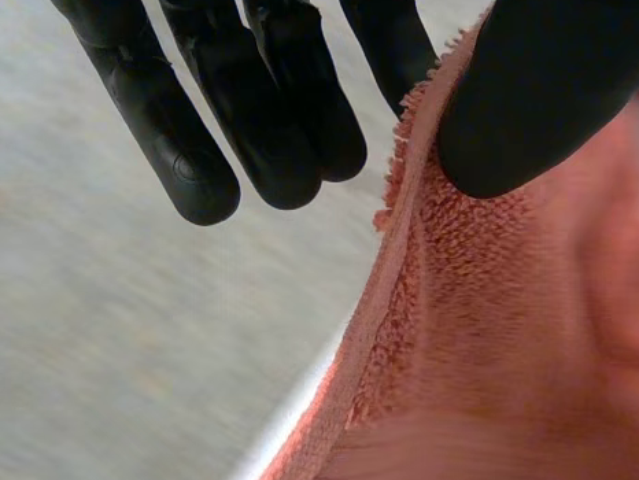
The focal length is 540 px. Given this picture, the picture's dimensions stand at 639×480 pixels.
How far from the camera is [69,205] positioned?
0.599m

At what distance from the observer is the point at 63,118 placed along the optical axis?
592 mm

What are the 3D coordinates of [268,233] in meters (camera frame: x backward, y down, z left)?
(-0.657, -0.008, 0.062)

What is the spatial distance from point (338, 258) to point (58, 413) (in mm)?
357

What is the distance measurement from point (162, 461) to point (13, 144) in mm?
389

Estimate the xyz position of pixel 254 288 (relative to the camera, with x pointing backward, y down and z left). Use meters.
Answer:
(-0.656, 0.058, 0.077)

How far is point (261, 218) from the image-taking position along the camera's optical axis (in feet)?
2.144

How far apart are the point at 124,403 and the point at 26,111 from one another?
33.7 centimetres

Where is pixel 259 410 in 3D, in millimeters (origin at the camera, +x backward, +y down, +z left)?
(-666, 206, 71)

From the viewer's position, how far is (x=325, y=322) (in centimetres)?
68.1

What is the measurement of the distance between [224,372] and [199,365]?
3.0 cm

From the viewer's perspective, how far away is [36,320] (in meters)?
0.598

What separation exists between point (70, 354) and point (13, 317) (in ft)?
0.232

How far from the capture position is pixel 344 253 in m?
0.683

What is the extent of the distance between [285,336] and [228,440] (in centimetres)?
13.9

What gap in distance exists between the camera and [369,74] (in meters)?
0.678

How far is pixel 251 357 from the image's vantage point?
0.660 metres

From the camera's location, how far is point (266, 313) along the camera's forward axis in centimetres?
66.1
